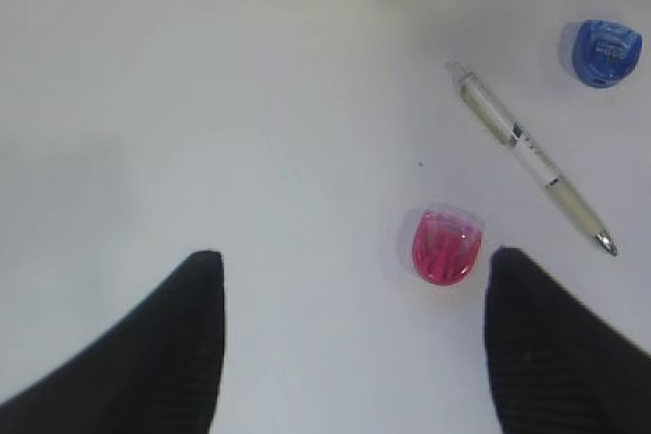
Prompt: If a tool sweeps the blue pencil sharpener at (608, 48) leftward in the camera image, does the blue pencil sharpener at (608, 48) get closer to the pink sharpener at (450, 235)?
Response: yes

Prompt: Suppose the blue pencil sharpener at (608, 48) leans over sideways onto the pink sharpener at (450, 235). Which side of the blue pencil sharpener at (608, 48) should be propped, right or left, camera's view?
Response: left

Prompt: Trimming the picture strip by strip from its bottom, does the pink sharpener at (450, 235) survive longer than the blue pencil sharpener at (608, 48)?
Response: no

